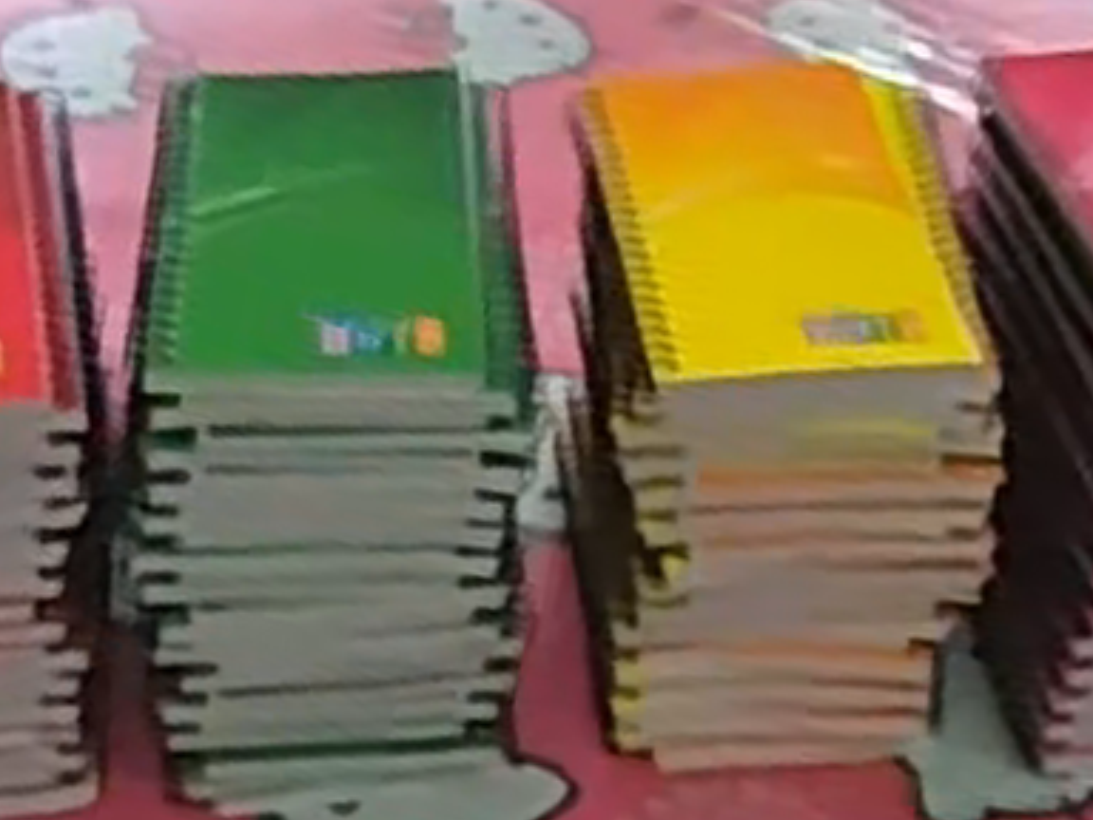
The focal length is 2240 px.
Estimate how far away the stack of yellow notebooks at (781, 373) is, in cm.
64.3
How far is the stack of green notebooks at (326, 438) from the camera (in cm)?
62.0
